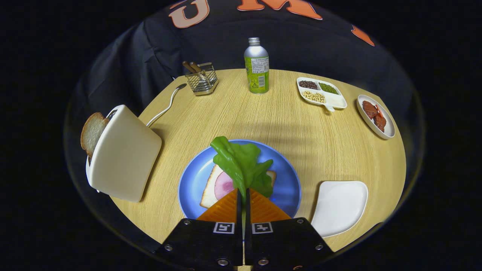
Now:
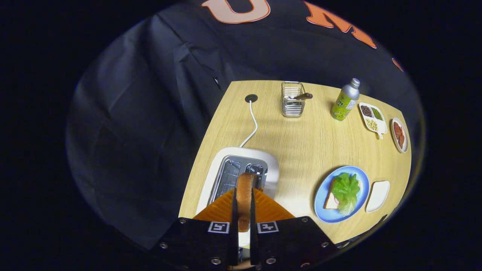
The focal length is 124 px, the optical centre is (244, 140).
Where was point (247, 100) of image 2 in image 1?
[176, 88]
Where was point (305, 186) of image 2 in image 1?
[185, 163]
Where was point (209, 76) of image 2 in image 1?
[167, 75]
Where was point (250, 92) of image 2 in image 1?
[183, 82]
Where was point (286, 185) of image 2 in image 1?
[167, 159]
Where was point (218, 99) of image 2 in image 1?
hidden
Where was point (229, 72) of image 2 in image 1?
[185, 71]
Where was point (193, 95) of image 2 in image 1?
[151, 91]
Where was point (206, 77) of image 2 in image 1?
[164, 75]
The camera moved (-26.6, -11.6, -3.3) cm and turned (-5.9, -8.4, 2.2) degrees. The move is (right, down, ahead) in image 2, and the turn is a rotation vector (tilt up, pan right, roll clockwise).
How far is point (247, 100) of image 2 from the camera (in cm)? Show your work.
Match in image 1: (176, 88)
Lens distortion: too large to triangulate
Estimated depth: about 51.4 cm
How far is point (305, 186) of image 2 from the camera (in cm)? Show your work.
Match in image 1: (185, 163)
Lens distortion: too large to triangulate
Estimated depth: about 30.0 cm
